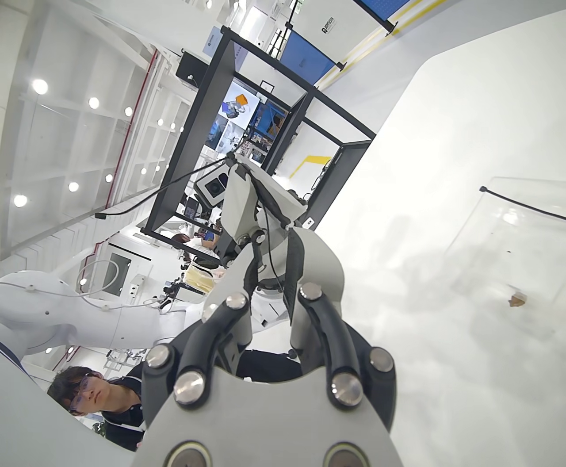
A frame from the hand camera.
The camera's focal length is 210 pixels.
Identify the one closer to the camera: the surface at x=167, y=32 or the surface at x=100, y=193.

the surface at x=167, y=32

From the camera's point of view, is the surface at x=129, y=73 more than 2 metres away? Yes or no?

yes

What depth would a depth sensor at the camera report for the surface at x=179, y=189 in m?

about 0.97 metres

